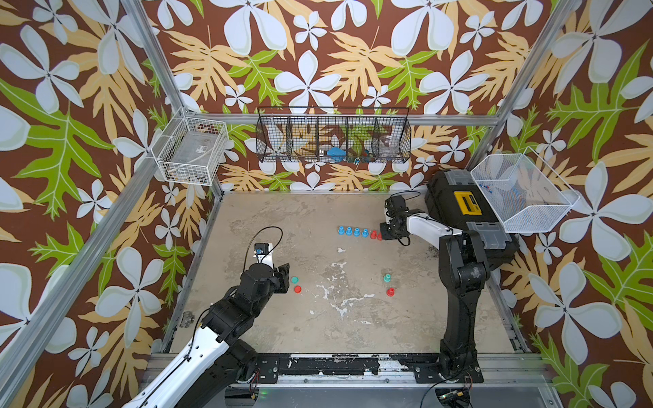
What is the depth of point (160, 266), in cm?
83.5
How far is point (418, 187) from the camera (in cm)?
125.4
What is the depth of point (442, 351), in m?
0.706
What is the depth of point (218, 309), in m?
0.528
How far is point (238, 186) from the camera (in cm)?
126.1
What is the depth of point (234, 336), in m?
0.517
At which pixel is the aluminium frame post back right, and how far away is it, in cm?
(507, 111), 91.1 cm
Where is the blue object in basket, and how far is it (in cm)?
(336, 153), 96.4 cm
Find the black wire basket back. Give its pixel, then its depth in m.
(295, 135), 1.002 m
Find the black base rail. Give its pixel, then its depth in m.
(420, 368), 0.757 m
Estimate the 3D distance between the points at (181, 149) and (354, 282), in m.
0.789
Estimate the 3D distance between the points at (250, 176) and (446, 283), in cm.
95.7
